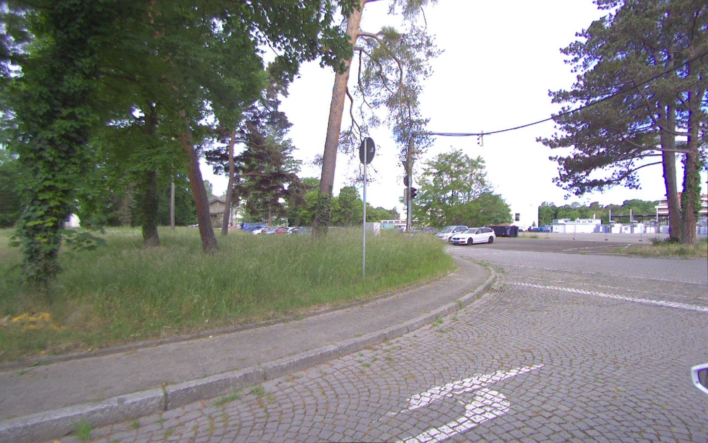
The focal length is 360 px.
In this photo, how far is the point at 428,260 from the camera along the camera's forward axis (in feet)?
35.5

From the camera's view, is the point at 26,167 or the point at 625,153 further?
the point at 625,153

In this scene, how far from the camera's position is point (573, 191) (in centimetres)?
3020

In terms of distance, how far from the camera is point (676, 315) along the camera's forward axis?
6.28 meters

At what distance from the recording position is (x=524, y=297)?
8025 mm

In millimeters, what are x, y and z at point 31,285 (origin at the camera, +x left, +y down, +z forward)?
(4472, 813, 4987)

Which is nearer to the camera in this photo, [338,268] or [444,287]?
[338,268]

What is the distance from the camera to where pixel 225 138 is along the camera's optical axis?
95.4 feet

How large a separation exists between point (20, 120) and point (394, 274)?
23.7ft

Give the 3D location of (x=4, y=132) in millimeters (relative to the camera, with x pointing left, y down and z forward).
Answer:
(4928, -1231, 5078)

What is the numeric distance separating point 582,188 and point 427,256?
24.1 meters

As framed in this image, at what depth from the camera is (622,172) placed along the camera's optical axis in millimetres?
27317

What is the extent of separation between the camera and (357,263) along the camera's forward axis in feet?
28.0

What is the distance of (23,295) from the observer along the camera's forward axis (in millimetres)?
4817

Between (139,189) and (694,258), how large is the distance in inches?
962

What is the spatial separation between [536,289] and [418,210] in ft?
108

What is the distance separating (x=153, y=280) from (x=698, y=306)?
32.8 feet

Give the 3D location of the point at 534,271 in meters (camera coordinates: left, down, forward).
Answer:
(-6.12, 1.57, 12.48)

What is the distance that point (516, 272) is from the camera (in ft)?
40.6

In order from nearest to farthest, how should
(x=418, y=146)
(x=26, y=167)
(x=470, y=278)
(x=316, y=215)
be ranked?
(x=26, y=167) < (x=470, y=278) < (x=316, y=215) < (x=418, y=146)

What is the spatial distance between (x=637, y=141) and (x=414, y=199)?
22.4 metres

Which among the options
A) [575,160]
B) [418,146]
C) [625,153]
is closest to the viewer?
[418,146]
